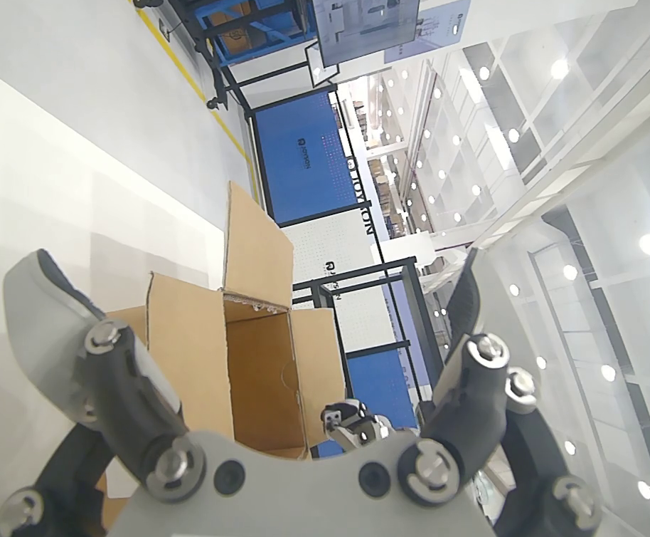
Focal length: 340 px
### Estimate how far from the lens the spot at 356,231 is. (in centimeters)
Roughly 343.6 centimeters.

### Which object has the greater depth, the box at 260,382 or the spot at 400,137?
The spot at 400,137 is farther.

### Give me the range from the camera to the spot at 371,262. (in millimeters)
Roughly 3340 millimeters.

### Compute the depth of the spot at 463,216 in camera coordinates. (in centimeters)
It's roughly 581.9 centimeters from the lens.

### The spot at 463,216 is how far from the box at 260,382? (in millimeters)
About 5864 millimeters, straight-line.

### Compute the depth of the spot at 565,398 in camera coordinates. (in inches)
Approximately 207.5 inches.

